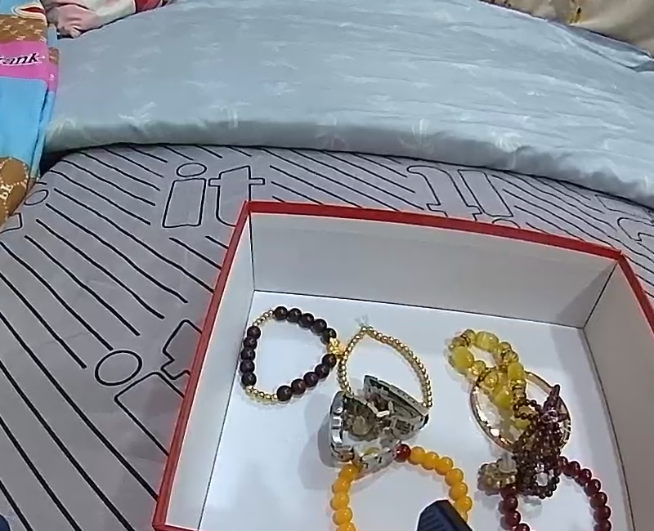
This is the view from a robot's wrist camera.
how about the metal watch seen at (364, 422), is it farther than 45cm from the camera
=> no
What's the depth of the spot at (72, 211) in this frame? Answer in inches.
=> ~14.7in
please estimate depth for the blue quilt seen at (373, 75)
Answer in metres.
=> ~0.572m
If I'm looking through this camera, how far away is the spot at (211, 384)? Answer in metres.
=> ~0.202m
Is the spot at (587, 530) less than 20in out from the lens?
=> yes
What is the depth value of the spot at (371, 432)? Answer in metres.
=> ~0.217m
